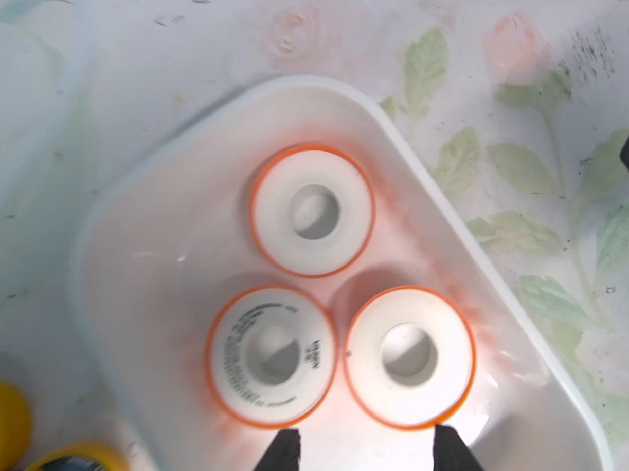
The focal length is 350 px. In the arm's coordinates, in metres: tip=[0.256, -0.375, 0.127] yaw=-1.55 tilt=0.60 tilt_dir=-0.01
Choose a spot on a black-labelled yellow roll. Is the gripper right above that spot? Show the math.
Black-labelled yellow roll: pixel (85, 470)
Going straight down, the gripper lands at: (361, 362)
Gap right in the image ~ -0.146 m
Gap up in the image ~ -0.052 m
Image right, in the arm's axes = (cos(yaw), sin(yaw)) = (cos(-1.55), sin(-1.55)) = (0.021, -1.000)
Image up, in the arm's axes = (-sin(yaw), cos(yaw)) = (1.000, 0.021)
Move = gap right * image right + gap up * image up = -0.146 * (0.021, -1.000) + (-0.052) * (1.000, 0.021) = (-0.055, 0.145) m
New position = tip + move = (0.256, -0.375) + (-0.055, 0.145) = (0.201, -0.230) m
Length of the move = sqrt((-0.055)**2 + 0.145**2) = 0.155 m
Lined up (within 0.02 m)? 0.155 >= 0.02, so no
